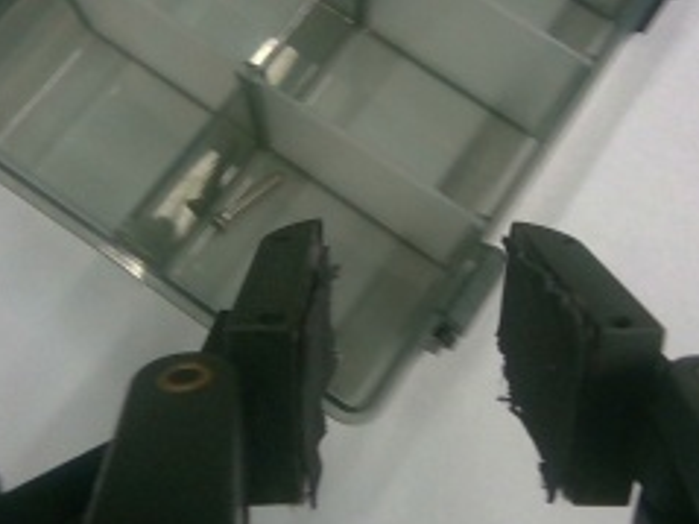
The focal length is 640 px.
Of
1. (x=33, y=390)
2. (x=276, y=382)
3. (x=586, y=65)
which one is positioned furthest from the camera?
(x=33, y=390)

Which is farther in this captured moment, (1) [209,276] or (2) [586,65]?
(1) [209,276]

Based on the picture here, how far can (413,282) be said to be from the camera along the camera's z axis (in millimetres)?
176

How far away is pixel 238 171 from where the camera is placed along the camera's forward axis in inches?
7.03

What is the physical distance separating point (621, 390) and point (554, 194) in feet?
0.39

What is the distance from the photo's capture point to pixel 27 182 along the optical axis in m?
0.14

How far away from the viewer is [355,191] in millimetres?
169

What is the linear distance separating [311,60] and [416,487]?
11.9cm

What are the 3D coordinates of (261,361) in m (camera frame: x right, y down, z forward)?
(-0.010, 0.012, 0.075)

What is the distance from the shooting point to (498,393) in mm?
171

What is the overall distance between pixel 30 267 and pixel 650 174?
179 millimetres

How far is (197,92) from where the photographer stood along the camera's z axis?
0.18 metres

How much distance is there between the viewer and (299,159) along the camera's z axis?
0.573 ft

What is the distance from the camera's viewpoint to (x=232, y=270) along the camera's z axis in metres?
0.17

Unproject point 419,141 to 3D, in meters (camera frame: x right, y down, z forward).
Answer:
(0.020, -0.035, 0.185)

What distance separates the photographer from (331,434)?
16.7 cm

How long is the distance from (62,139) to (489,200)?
12.3 centimetres

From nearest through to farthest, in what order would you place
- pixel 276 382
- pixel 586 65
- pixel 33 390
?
pixel 276 382, pixel 586 65, pixel 33 390

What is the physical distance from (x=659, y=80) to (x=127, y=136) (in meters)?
0.16

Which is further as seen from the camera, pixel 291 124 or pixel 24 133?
pixel 24 133

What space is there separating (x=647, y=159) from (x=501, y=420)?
0.292 ft

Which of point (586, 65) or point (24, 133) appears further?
point (24, 133)

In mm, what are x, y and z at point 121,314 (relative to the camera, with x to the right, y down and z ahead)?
(-61, 14, 172)
